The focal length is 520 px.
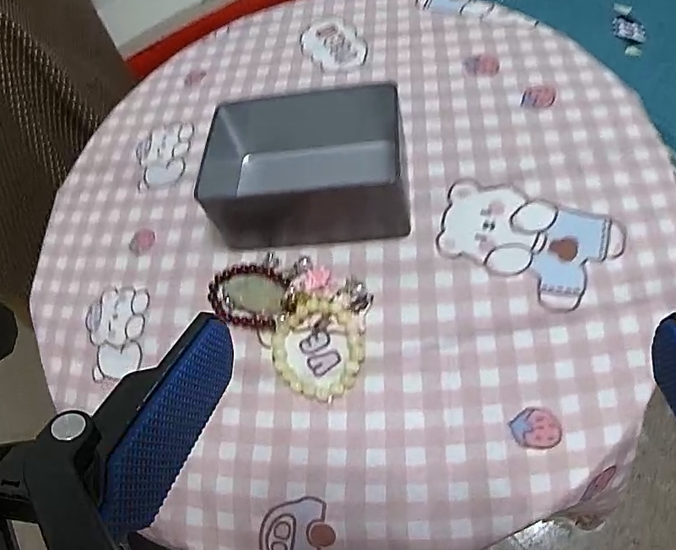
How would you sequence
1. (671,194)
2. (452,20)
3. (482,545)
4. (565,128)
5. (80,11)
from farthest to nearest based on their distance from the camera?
(80,11)
(452,20)
(565,128)
(671,194)
(482,545)

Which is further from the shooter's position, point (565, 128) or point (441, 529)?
point (565, 128)

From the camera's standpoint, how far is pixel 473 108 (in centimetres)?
42.0

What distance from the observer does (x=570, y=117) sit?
39.2 centimetres

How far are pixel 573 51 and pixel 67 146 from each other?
0.782 meters

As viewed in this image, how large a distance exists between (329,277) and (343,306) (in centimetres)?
2.5

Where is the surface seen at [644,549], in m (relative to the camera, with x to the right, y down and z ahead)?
(0.522, 0.551, 0.758)

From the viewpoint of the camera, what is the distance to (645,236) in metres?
0.329

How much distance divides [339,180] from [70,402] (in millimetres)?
287

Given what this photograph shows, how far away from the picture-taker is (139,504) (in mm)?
84

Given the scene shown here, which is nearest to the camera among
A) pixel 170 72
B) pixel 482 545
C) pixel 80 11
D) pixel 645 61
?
pixel 482 545

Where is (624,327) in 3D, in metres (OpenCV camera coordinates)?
(0.185, 0.041, 0.307)

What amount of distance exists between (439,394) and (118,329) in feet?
0.818

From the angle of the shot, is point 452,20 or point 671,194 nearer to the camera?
point 671,194

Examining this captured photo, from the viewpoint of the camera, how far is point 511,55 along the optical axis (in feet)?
1.447

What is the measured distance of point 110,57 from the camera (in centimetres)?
104.4

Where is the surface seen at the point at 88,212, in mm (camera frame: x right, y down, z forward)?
(-243, -48, 460)

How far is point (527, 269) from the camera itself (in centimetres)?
34.3

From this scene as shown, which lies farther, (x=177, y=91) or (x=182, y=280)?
(x=177, y=91)

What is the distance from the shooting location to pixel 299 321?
36.3 cm

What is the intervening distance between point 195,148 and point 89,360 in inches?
8.50

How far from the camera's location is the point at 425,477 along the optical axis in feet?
0.979

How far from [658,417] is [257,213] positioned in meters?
0.905
